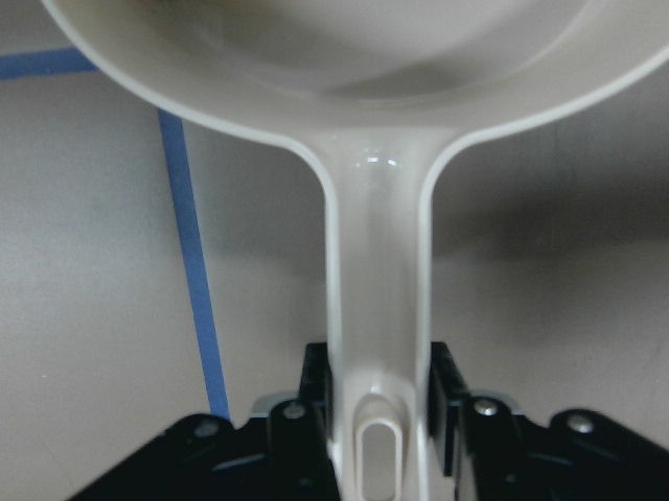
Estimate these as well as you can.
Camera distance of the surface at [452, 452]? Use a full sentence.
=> Relative to the camera, the surface at [452, 452] sits at a depth of 12.3 cm.
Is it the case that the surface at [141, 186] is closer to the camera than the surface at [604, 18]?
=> no
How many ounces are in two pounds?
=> There are 32 ounces in two pounds.
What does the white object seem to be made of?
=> It seems to be made of smooth, glossy plastic.
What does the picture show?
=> A black gripper holds the handle of a glossy white, scoop-like object above a grey surface marked with blue lines.
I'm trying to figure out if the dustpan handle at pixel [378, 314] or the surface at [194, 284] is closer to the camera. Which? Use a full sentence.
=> Weighing the dustpan handle at pixel [378, 314] against the surface at [194, 284] for camera distance, the nearer is the dustpan handle at pixel [378, 314].
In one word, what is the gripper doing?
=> Holding
